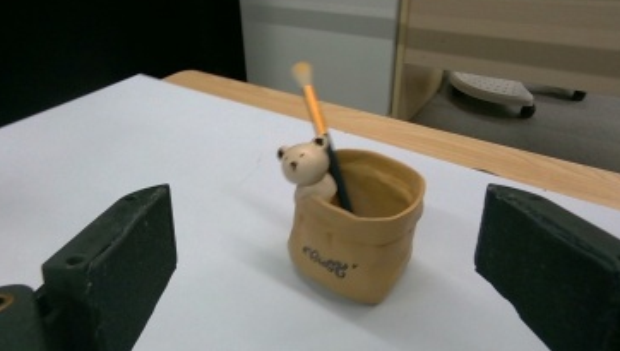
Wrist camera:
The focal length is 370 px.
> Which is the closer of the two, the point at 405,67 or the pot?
The pot.
